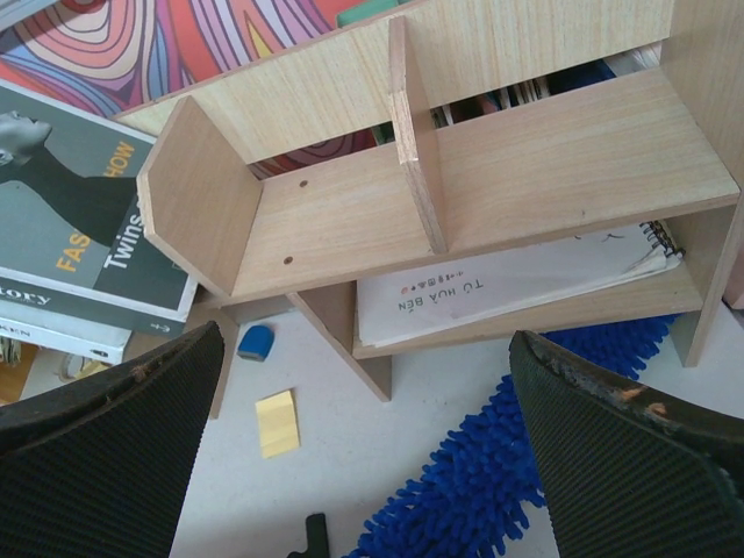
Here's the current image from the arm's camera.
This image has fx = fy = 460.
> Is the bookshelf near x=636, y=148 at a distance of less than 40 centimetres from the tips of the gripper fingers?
Yes.
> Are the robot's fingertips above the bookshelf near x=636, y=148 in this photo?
No.
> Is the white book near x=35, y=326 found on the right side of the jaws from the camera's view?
No.
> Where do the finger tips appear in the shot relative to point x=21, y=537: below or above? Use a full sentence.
The finger tips appear above point x=21, y=537 in the shot.
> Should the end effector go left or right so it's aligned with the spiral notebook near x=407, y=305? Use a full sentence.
The lateral correction needed for the spiral notebook is to the right.
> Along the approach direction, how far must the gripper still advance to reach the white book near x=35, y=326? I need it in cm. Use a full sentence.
Projected onto the approach axis, the distance from the fingertips to the white book near x=35, y=326 comes to 11.0 centimetres.
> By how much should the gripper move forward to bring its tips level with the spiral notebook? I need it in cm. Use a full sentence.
Depth-wise, along the approach, the spiral notebook lies in front of the fingers by 19.5 centimetres.
